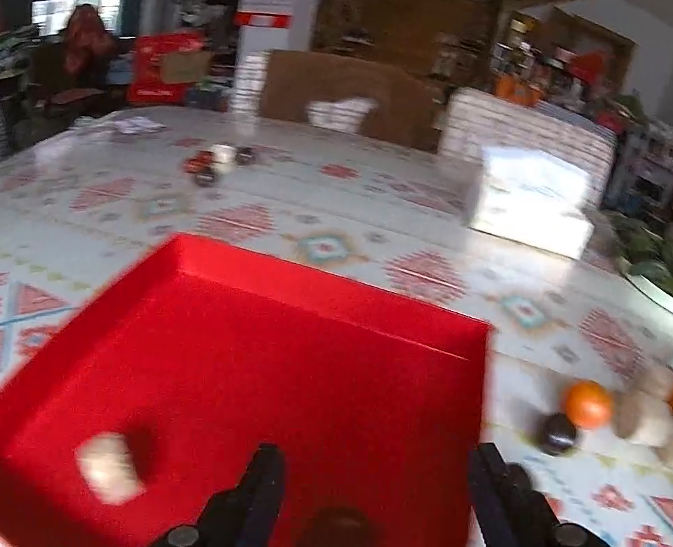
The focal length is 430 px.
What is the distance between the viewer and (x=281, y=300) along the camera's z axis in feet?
0.963

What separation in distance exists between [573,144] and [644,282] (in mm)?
570

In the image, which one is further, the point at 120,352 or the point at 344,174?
the point at 344,174

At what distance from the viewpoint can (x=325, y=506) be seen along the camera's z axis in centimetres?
17.2

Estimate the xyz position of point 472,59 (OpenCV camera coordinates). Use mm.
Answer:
(1067, -1839, 3128)

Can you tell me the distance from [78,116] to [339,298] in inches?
130.84

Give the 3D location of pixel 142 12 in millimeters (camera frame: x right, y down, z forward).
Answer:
(-2909, -3957, 4984)

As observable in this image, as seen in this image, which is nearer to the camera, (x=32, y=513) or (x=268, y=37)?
(x=32, y=513)

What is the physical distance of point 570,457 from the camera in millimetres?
211

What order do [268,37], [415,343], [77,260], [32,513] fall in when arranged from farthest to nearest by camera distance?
[268,37]
[77,260]
[415,343]
[32,513]

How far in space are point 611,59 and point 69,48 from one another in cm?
508.3

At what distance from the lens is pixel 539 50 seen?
2.583 m

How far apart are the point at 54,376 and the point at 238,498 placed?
0.176 m

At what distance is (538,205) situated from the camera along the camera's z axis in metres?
0.431

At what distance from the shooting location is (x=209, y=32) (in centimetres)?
243.6

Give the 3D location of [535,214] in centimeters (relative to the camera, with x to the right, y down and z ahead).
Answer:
(21.7, -7.2, 43.3)

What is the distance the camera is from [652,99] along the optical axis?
3480mm

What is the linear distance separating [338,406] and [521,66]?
9.478 ft

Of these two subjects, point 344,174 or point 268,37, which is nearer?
point 344,174

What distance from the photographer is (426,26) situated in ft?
11.249

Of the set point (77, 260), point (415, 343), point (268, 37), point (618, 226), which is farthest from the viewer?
point (268, 37)

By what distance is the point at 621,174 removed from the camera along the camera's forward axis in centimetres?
327.8

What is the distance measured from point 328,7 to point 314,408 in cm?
375.9
